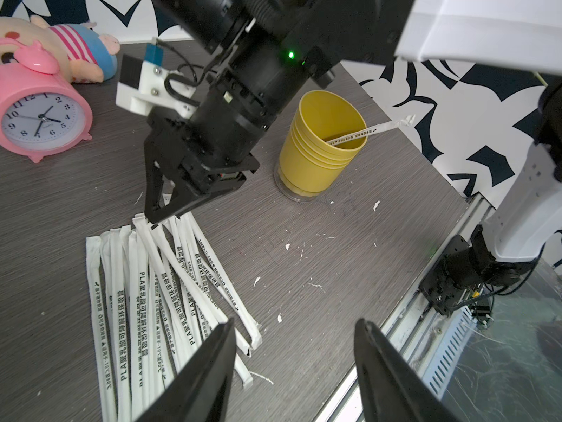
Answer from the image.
Should the end effector go left or right so it's aligned with the yellow cup near (311,163)?
right
Should the end effector go left or right so it's aligned with the pink alarm clock near (28,107)?
left
Would the hand remain short of the yellow cup near (311,163) following a 17 cm forward move along its axis?
yep
How much further along its pointing direction must the tool tip go to reach the level of the pink alarm clock near (28,107), in centimetres?
24.2 cm
